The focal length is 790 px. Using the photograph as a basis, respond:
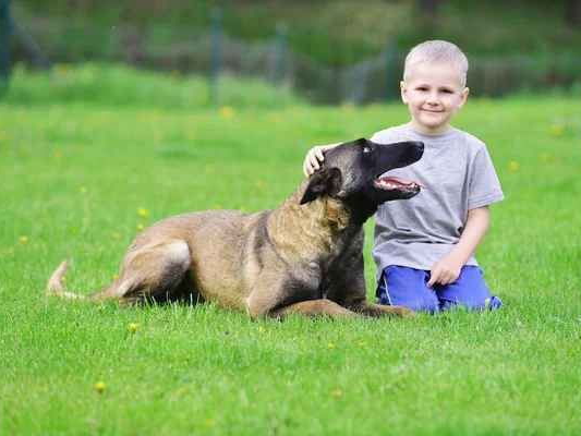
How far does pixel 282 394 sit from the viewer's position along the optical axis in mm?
3451

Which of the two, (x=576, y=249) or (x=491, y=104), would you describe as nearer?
(x=576, y=249)

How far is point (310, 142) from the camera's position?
45.8ft

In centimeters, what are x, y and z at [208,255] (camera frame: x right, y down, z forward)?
(-55, 25, 533)

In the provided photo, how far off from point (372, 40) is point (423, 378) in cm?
3204

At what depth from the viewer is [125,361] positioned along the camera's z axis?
12.9ft

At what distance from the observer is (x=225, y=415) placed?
10.6ft

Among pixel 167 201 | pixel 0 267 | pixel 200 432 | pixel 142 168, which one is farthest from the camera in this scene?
pixel 142 168

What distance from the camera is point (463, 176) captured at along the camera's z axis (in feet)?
17.3

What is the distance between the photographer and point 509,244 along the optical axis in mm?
6926

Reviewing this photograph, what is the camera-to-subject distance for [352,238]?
4.95 meters

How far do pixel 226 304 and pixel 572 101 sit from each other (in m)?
17.1

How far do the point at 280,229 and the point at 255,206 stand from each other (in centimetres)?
355

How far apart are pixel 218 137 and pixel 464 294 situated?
9.15m

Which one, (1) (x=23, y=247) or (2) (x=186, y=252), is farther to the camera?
(1) (x=23, y=247)

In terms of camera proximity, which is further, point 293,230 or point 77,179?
point 77,179

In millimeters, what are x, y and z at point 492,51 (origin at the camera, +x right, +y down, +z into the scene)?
(8665, -7143, 33799)

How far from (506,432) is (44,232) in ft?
18.3

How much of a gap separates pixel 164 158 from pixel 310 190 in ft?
25.5

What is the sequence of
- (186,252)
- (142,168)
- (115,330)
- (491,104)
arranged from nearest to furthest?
(115,330)
(186,252)
(142,168)
(491,104)

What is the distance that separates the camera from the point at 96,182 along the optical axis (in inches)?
391

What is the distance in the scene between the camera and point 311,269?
486 centimetres

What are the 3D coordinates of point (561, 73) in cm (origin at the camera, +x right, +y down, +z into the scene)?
(888, -473, 2575)
